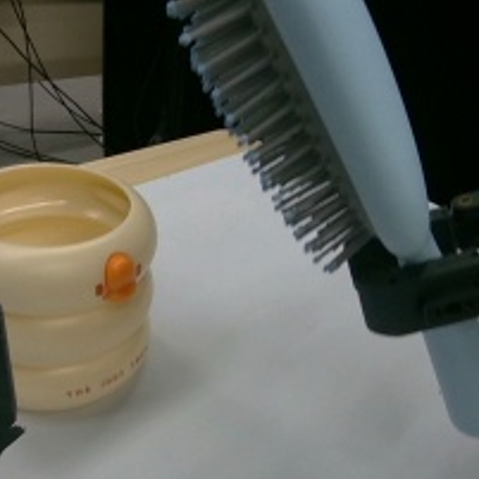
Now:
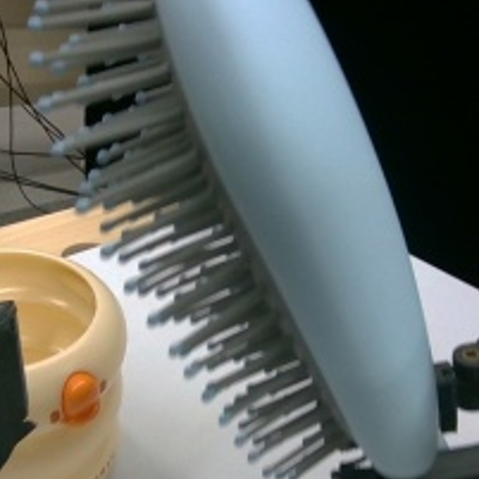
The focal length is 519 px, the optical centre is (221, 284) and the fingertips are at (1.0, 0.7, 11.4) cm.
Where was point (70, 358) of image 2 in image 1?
[108, 243]
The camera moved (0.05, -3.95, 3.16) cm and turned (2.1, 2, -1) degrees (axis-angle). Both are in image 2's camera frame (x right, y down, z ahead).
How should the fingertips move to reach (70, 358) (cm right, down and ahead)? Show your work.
Same point in image 1: (108, 243)
Lens distortion: small
Without the rotation = (108, 243) rotated by (-2.1, -2, 1) degrees = (90, 260)
Shift in y = 260 - 358 = -98 px
Pixels from centre = 260 - 284 = -24 px
Depth = (focal length * move down - pixels from centre * move ahead) / shift = (519 * (-3.95) - (-24) * 3.16) / (-98) = (-2050.05 - (-75.84)) / (-98) = -1974.21 / (-98) = 20.1 cm
Right of the camera = (x - centre x) * depth / focal length = (70 - 221) * 20.1 / 519 = -5.8 cm
Down from the camera = (y - centre y) * depth / focal length = (358 - 284) * 20.1 / 519 = 2.9 cm
From the fingertips = (right, down, depth) - fingertips = (-5.8, 2.9, 20.1) - (1.0, 0.7, 11.4) = (-6.8, 2.2, 8.7) cm
Between the fingers? no
